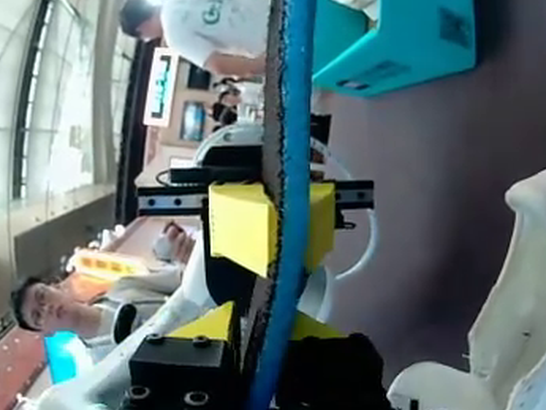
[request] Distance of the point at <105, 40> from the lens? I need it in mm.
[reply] approximately 5557mm
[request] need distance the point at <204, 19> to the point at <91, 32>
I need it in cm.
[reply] approximately 573.4cm
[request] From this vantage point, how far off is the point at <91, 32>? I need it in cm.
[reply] approximately 522.5cm
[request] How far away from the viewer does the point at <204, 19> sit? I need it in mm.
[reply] approximately 1286mm
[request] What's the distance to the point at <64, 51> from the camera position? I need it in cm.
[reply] approximately 504.5cm
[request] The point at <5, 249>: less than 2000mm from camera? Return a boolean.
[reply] false
